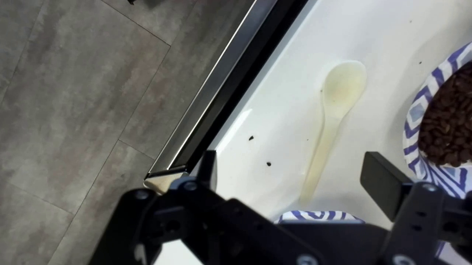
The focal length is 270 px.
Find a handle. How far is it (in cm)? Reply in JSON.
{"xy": [332, 122], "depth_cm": 25.1}
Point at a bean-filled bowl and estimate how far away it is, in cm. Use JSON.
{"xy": [438, 123], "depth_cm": 24.3}
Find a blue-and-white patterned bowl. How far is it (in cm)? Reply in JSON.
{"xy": [451, 177], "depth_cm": 25.1}
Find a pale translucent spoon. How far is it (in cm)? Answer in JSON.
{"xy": [344, 81], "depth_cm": 23.8}
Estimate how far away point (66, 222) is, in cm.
131.7
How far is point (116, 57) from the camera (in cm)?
106.0
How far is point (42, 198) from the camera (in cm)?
127.0
